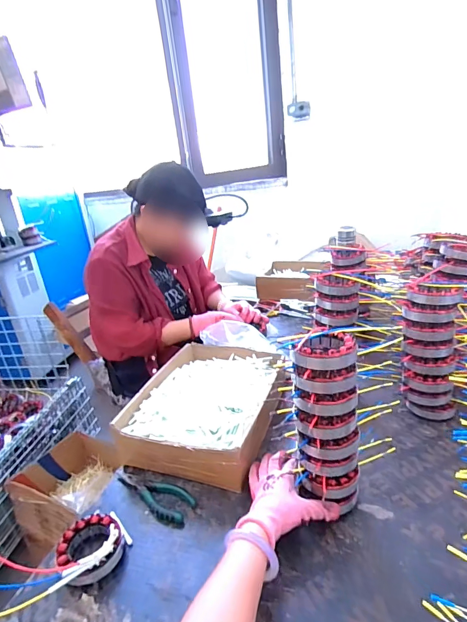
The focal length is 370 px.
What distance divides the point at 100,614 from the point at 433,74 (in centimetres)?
187.8

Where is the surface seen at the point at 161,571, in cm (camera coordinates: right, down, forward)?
(-9.6, 34.6, 48.3)

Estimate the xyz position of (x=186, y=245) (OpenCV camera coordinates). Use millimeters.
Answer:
(-149, -208, 1179)

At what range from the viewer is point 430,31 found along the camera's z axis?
1397 millimetres

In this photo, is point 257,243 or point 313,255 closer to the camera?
point 313,255

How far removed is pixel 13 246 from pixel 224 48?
4.177ft

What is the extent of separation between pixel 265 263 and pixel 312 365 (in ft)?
3.745

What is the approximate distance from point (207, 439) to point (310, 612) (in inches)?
10.27

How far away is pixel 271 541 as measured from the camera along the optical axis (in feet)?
1.443

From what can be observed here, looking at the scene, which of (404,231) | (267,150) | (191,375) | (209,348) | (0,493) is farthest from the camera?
(267,150)

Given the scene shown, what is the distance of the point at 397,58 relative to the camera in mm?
1489

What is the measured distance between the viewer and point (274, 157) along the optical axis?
1.942 meters

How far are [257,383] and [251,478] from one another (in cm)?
20.8

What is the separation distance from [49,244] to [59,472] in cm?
113.2

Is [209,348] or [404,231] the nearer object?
[209,348]

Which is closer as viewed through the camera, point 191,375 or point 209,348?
point 191,375

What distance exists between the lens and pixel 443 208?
5.118ft

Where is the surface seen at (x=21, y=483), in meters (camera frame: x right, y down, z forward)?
(-0.596, 0.488, 1.030)

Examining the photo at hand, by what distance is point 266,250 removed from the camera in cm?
164.5

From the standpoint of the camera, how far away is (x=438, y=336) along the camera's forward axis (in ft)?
2.136

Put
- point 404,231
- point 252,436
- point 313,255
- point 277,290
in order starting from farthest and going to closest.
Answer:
point 404,231 → point 313,255 → point 277,290 → point 252,436

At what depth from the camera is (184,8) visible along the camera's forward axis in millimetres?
1425

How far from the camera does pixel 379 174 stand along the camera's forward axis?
170.5cm
